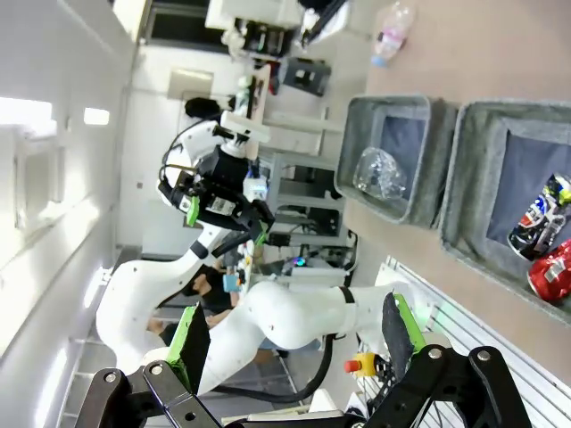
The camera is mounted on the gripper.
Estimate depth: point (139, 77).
4176 millimeters
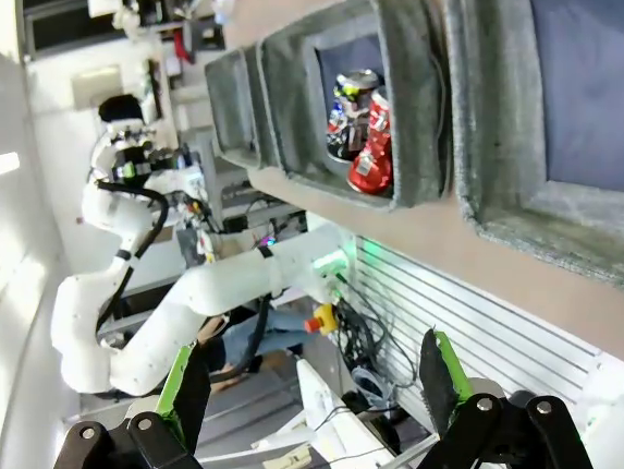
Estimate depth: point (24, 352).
2591 millimeters
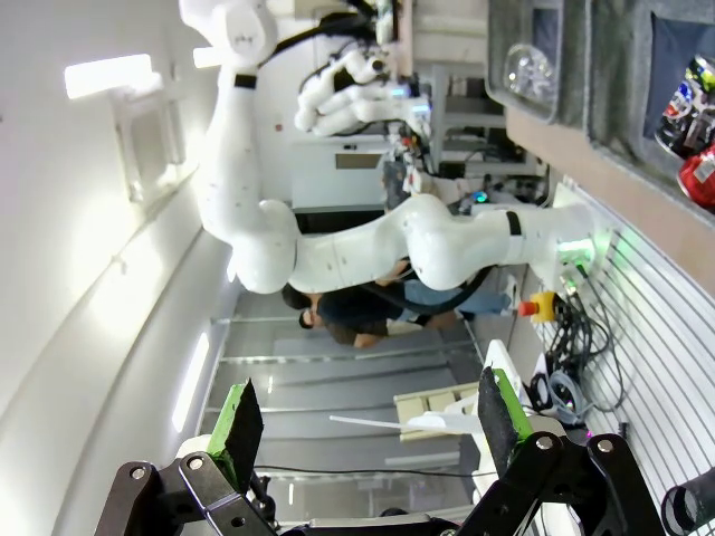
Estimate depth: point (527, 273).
2756 millimeters
